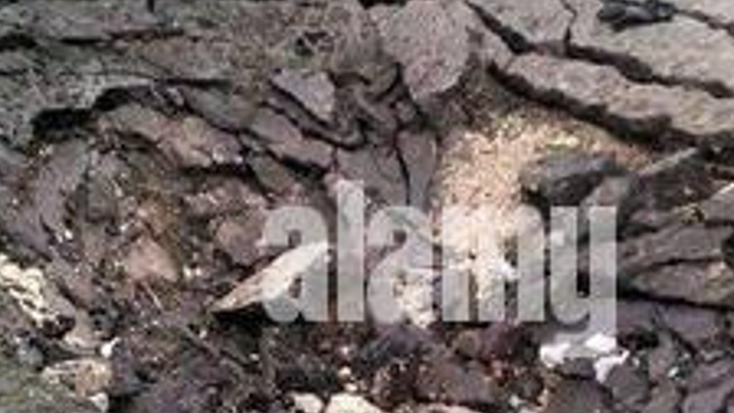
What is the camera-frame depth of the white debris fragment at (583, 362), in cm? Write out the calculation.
Edge pixels: (542, 344), (625, 363)
Actual size parallel to the image plane ≈ 29.9 cm
Size in the image = √((625 − 542)² + (363 − 344)²) = 85 px
Focal length ≈ 1420 px
Distance from the camera = focal length × actual size ÷ size in the image = 1420 × 29.9 ÷ 85 = 499.5 cm
